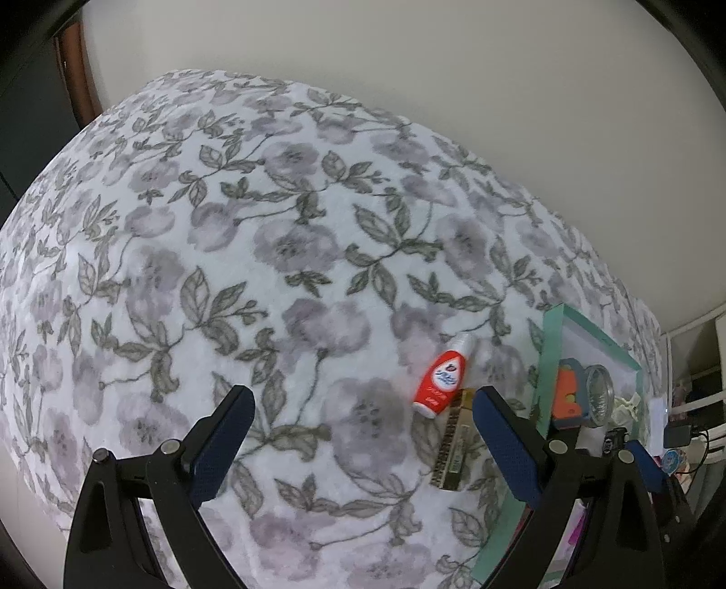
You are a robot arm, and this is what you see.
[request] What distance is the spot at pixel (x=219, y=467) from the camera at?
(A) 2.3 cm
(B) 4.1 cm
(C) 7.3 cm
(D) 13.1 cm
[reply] C
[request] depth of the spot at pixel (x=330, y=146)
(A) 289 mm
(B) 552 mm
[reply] A
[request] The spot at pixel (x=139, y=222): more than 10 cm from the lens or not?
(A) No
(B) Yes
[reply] B
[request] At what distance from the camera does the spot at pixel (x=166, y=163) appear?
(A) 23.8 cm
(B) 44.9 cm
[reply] A
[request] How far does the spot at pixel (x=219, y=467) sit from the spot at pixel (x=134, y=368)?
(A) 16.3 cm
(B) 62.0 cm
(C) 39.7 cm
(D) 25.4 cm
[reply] A
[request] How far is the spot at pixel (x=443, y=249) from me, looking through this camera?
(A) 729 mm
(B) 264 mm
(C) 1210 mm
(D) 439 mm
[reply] B
